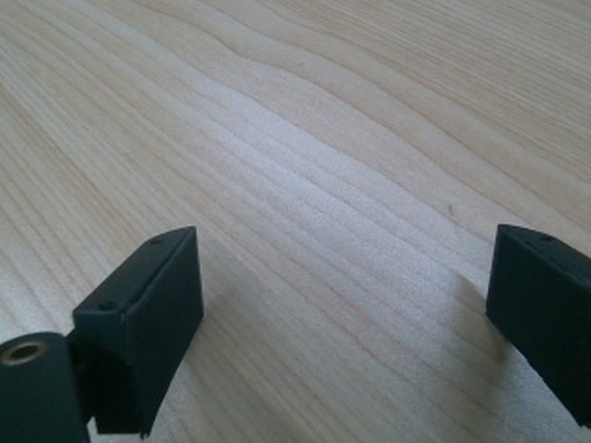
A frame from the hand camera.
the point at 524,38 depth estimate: 6.0 in
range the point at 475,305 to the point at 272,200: 2.5 in
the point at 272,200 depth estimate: 4.7 in
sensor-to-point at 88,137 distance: 5.2 in
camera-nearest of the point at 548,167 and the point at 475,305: the point at 475,305
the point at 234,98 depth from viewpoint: 5.5 in
